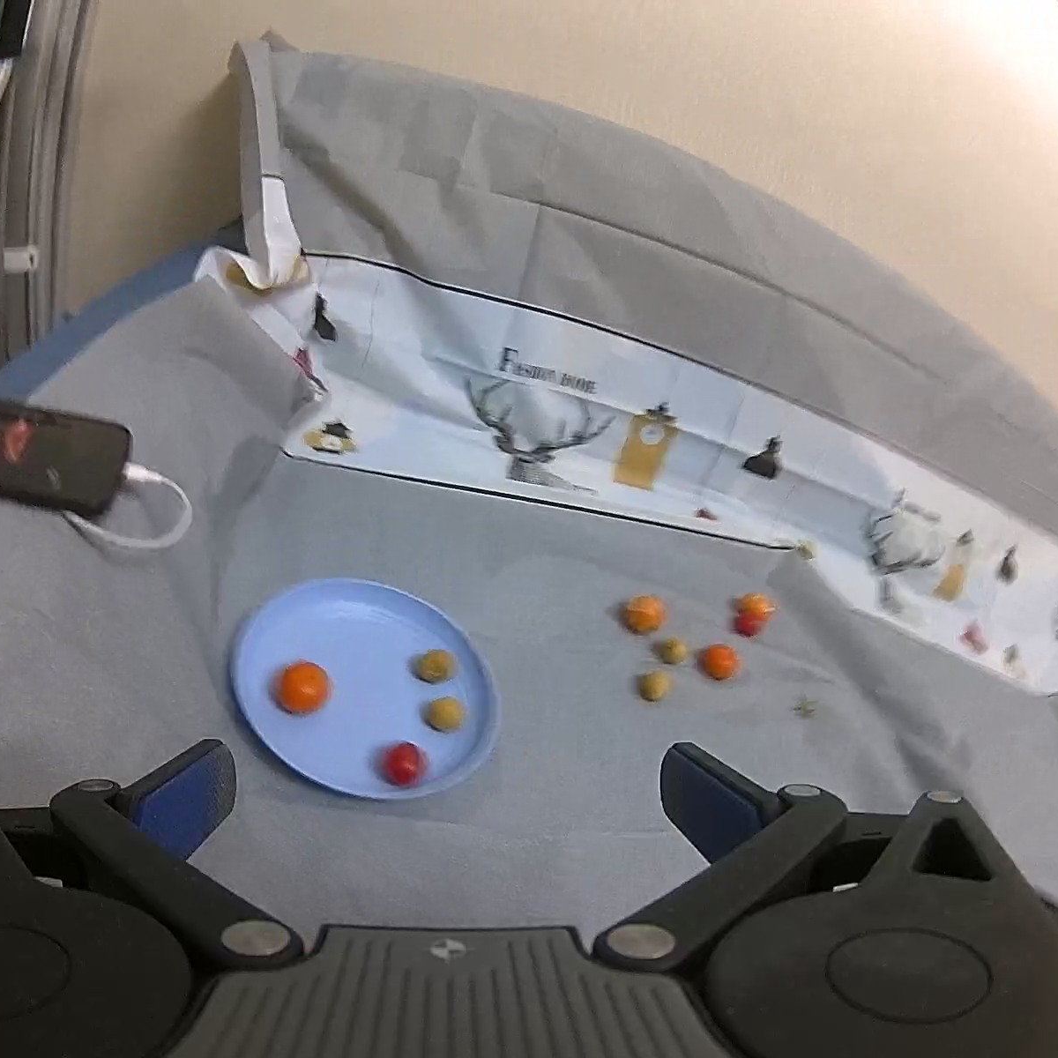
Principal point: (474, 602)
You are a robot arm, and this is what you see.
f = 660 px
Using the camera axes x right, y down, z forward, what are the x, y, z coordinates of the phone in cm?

(-25.3, -8.0, 31.6)

